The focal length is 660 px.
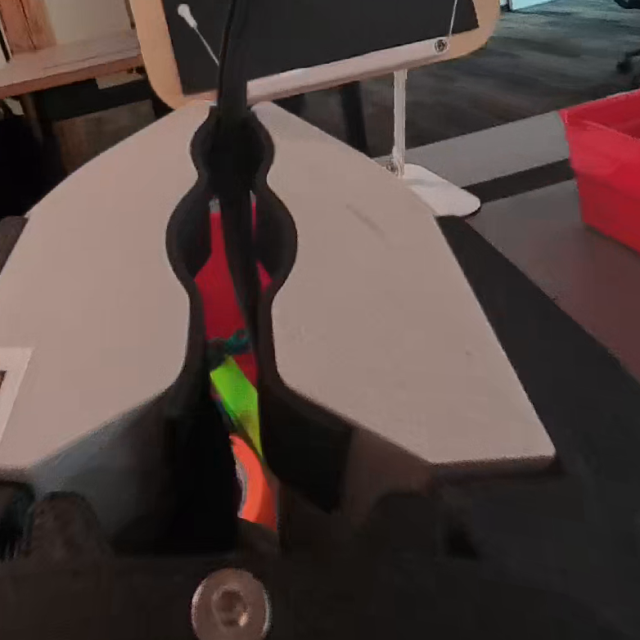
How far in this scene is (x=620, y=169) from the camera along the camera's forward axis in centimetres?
50.9

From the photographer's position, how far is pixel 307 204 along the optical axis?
9.6 centimetres

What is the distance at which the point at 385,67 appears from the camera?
1.885ft

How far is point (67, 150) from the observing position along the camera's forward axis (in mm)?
2630
